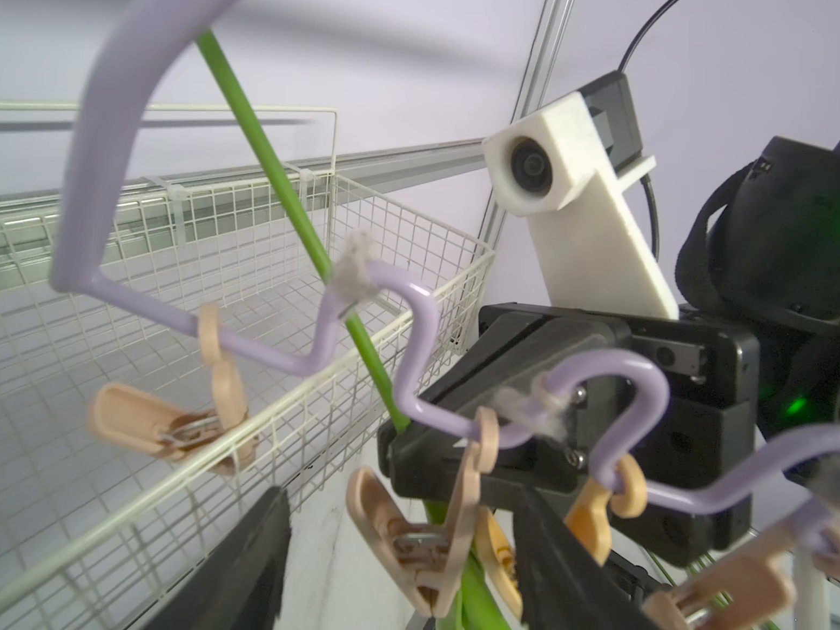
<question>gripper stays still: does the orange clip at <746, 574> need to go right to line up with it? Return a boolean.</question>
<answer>False</answer>
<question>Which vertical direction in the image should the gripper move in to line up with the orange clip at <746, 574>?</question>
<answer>Down.</answer>
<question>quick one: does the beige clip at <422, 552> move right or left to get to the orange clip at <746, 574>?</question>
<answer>Right.</answer>
